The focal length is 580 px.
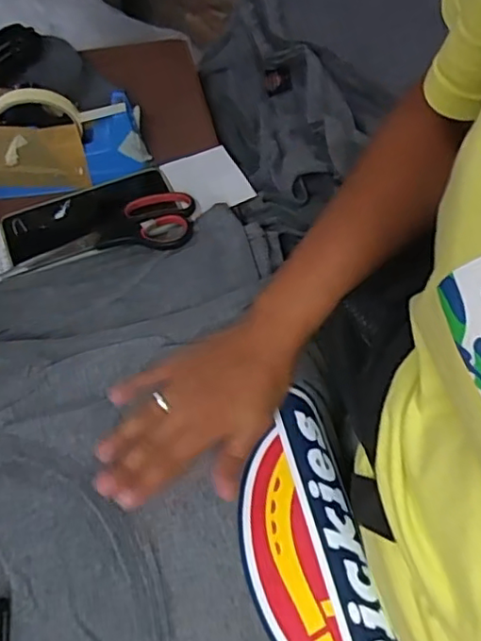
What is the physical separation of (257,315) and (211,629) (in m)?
0.200

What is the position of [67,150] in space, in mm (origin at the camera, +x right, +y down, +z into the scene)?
(-167, -164, 535)

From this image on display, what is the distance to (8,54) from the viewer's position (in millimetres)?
580

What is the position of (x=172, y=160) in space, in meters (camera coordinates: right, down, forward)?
(-0.072, -0.169, 0.594)

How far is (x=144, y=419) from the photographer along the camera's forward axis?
429mm

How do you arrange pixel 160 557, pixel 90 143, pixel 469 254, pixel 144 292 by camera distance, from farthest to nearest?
1. pixel 90 143
2. pixel 144 292
3. pixel 160 557
4. pixel 469 254

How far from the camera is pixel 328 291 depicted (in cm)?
41.5

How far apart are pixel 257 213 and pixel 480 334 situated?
1.309 ft

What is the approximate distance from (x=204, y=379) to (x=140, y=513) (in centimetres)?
9.9

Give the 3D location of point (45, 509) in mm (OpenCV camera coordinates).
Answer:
(-132, 125, 401)

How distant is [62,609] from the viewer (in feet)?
1.225

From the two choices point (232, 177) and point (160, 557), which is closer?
point (160, 557)

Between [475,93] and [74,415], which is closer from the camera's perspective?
[475,93]

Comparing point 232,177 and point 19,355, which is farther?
point 232,177

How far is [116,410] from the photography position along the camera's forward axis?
1.424 feet

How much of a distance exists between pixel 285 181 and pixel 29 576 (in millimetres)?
403

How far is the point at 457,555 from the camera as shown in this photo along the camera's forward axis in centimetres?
26.8

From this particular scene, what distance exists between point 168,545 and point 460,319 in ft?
0.880

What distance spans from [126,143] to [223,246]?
14.9cm

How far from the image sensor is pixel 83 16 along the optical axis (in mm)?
788

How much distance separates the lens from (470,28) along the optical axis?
26.2 centimetres

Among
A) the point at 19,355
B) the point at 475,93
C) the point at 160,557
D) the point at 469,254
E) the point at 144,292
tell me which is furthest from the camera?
the point at 144,292

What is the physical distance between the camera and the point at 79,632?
0.370m
